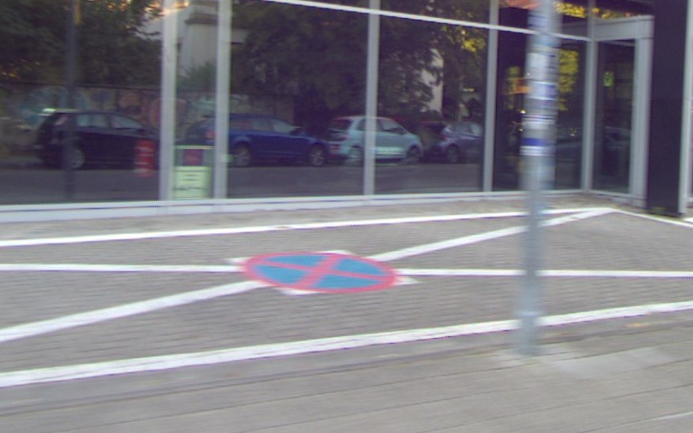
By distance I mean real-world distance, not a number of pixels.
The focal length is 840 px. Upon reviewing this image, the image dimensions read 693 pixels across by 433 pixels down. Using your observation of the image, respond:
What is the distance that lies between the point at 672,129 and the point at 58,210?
7935mm

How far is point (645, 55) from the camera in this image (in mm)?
11806

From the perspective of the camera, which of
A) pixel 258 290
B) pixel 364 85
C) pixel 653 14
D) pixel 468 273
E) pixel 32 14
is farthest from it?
pixel 32 14

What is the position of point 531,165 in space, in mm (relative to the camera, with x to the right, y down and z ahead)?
(1168, -309, 5267)

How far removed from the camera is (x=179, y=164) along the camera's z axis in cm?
966

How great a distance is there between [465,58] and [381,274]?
25.6 m

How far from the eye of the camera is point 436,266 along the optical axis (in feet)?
24.9

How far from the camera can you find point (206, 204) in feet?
32.1

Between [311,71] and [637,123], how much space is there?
1805cm

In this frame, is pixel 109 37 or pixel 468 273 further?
pixel 109 37

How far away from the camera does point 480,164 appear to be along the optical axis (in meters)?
12.0

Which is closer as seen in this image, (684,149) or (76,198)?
(76,198)

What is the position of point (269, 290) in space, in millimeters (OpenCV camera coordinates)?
(-576, 532, 6461)

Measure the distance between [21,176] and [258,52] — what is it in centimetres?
2161

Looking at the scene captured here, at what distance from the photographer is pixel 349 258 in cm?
769

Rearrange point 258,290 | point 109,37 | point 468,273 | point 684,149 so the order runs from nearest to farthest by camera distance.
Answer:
point 258,290 → point 468,273 → point 684,149 → point 109,37

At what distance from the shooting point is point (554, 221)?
1033 centimetres

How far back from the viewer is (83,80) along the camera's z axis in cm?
2265

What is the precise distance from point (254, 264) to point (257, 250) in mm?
576

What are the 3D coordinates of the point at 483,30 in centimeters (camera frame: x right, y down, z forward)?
(196, -255, 1180)

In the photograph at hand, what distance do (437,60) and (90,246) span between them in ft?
81.7

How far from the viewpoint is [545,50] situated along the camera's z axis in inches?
208

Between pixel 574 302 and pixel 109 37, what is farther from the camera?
pixel 109 37
